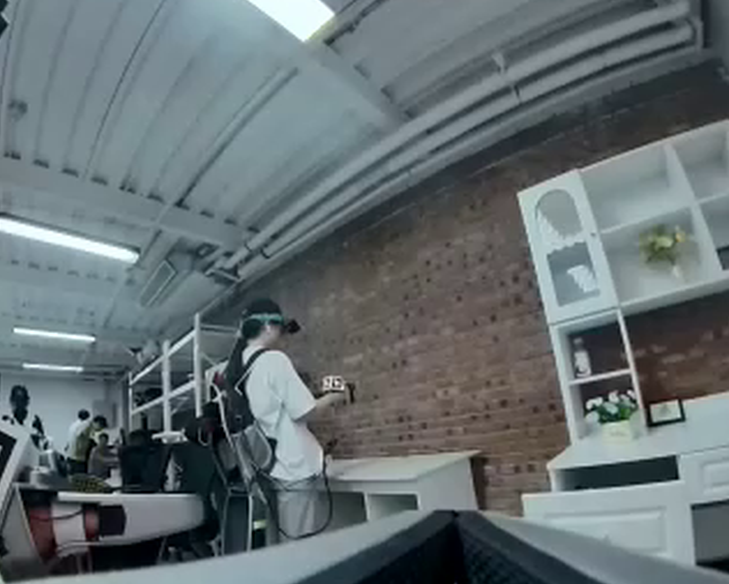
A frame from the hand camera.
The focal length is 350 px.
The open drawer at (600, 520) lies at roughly 550 mm from the camera.
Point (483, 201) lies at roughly 2009 mm from the camera.
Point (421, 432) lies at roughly 1971 mm from the camera.
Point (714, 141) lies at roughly 965 mm from the camera.
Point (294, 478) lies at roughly 1349 mm from the camera.
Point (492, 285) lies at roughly 1851 mm from the camera.
